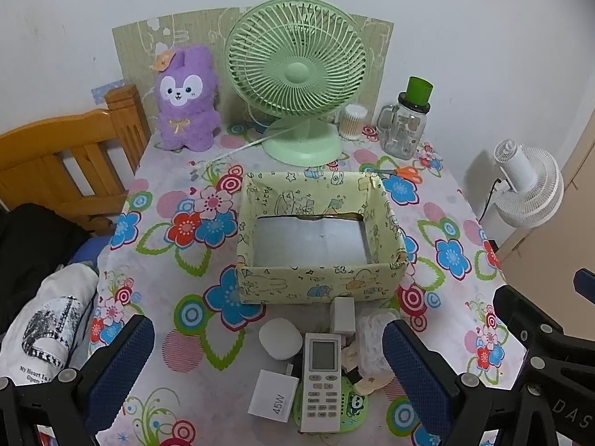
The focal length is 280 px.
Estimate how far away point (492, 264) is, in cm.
39.2
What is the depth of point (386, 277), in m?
0.294
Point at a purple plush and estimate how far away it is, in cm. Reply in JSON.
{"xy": [185, 106], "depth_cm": 47.5}
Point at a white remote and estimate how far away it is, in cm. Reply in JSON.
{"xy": [322, 379], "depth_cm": 27.7}
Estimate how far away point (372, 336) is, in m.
0.304
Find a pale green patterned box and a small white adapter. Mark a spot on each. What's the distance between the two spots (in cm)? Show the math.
Pale green patterned box: pixel (319, 283), depth ≈ 30.2 cm
Small white adapter: pixel (341, 312), depth ≈ 31.8 cm
Difference across the image ≈ 5.0 cm
Depth difference = 31.8 - 30.2 = 1.6 cm
Total distance = √(difference across the image² + depth difference²) = √(5.0² + 1.6²) = 5.2 cm
